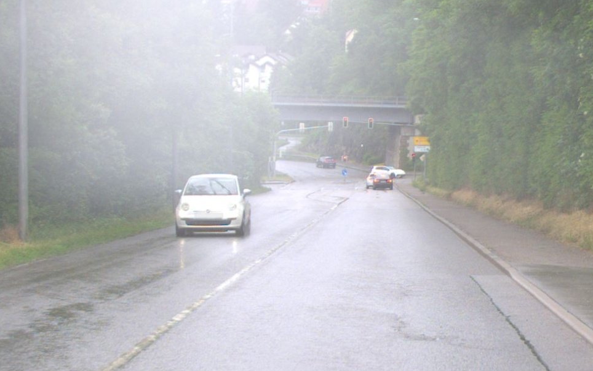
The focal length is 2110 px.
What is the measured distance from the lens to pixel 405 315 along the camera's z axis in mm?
21351

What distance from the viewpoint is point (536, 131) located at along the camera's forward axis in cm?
6904

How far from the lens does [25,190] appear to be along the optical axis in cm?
4525

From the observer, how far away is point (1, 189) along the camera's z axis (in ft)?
139

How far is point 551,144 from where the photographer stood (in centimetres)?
6491

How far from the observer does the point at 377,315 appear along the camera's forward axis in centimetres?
2139

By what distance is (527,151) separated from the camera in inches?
3031

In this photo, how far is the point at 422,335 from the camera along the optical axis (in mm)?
18878

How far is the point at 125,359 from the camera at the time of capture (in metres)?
16.6
